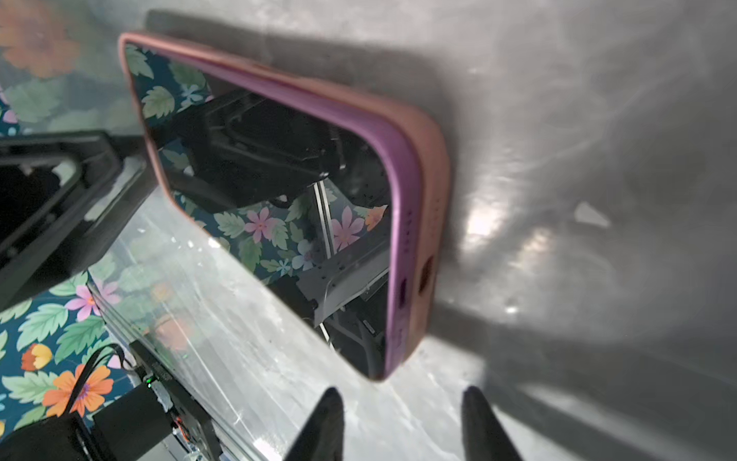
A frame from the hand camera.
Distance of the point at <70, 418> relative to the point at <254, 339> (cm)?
My estimate is 31.9 cm.

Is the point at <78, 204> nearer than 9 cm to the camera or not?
No.

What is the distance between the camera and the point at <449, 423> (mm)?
Estimated at 115 mm.

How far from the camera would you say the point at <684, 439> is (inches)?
I'd say 2.6 in.

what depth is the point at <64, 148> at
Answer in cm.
Maybe 13.5 cm.

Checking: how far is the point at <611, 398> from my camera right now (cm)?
The camera is 7.3 cm from the point at <611, 398>.

